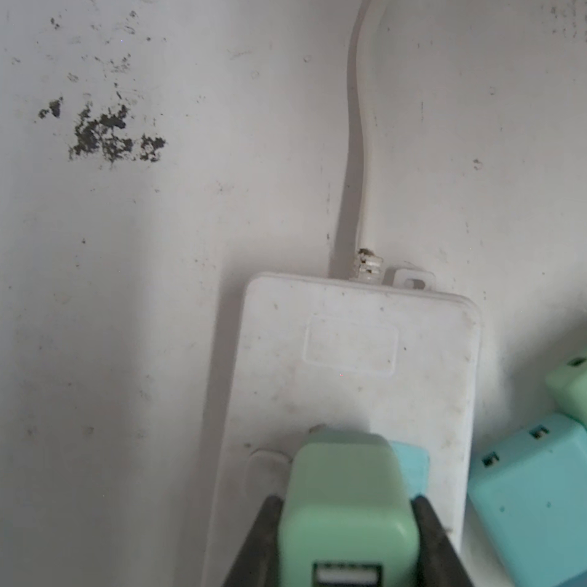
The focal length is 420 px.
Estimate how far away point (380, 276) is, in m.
0.161
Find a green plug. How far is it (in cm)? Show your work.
Pixel: (345, 555)
Endpoints: (277, 542), (419, 542)
Size in pixels = 419 - 277 = 142 px
Physical size: about 2.5 cm
Distance from the camera = focal length * physical size / size in pixels = 420 * 2.5 / 142 = 7.4 cm
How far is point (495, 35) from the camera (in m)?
0.164
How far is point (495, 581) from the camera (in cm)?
14.2
